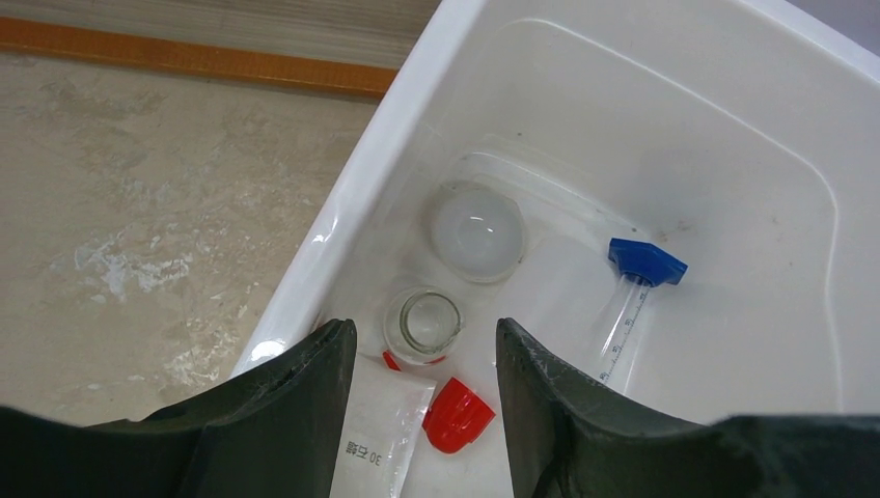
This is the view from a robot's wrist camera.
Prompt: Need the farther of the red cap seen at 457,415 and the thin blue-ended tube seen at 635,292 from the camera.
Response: The thin blue-ended tube.

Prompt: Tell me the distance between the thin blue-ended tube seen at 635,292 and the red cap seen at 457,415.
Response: ~15.0 centimetres.

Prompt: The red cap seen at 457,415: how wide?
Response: ~4.1 centimetres.

